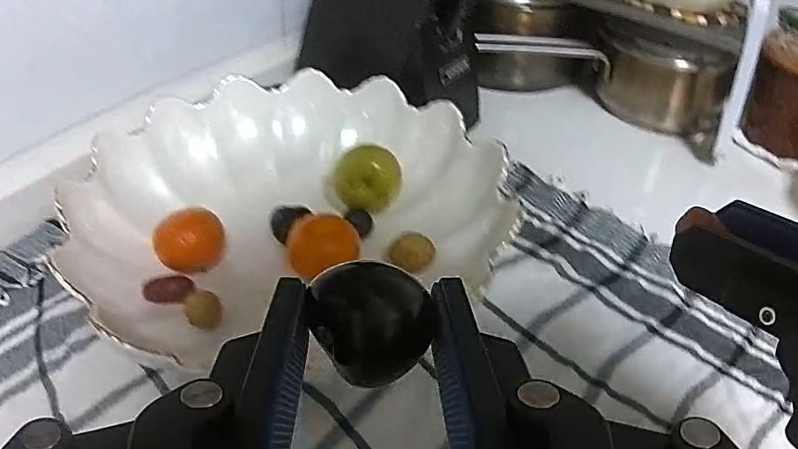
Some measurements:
Prompt: Suppose a lens blur is added that grows stronger with distance from the camera. Which of the dark plum or the green fruit near (366, 175) would be less blurred?
Response: the dark plum

Prompt: To keep the part of the scalloped white bowl near (234, 138) in view, which half of the photo should you cover, the left or right?
Response: right

Prompt: If your backpack had only a little room left, which would be easier to squeeze in: the dark plum or the green fruit near (366, 175)?
Response: the dark plum

Prompt: Ignoring the half of the frame that the part of the scalloped white bowl near (234, 138) is in, which half remains to look at, right or left?
Response: right

